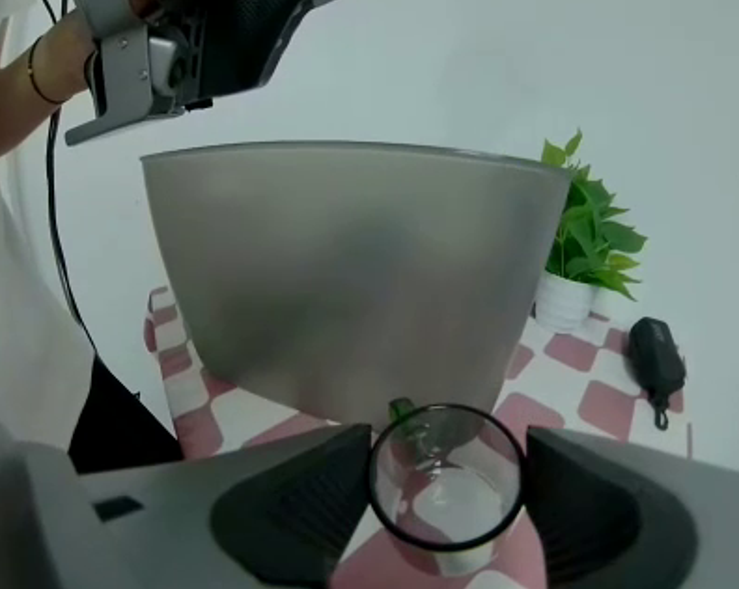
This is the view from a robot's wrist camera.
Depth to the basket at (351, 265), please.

16.1 centimeters.

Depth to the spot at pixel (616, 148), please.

29.7 centimeters.

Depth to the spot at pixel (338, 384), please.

22.3 centimeters.

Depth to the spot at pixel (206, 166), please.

16.8 centimeters.

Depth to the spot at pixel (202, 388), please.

29.5 centimeters.

